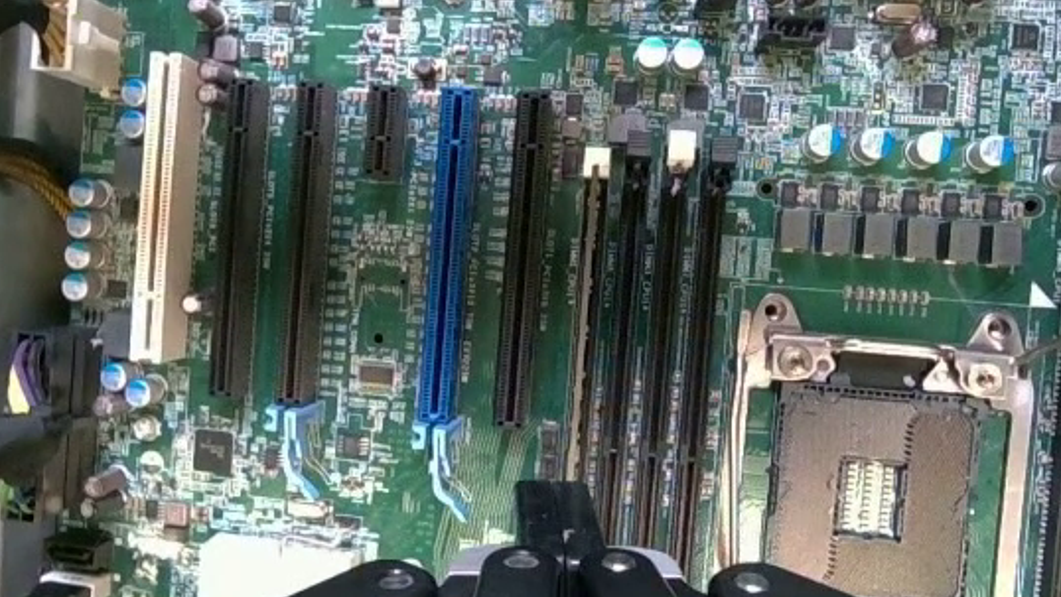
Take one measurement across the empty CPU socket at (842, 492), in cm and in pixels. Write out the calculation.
Physical span ≈ 4.9 cm
Edge pixels: (772, 485), (966, 505)
Span in pixels = √((966 − 772)² + (505 − 485)²) = 195 px
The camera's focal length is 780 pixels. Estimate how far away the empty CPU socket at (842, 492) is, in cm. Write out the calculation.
Distance = focal length × physical span ÷ span in pixels = 780 × 4.9 ÷ 195 = 19.6 cm
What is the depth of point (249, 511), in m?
0.227
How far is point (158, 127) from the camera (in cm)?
21.3
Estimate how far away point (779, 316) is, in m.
0.207
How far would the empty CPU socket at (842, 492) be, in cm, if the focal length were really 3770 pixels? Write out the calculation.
Distance = focal length × physical span ÷ span in pixels = 3770 × 4.9 ÷ 195 = 94.7 cm
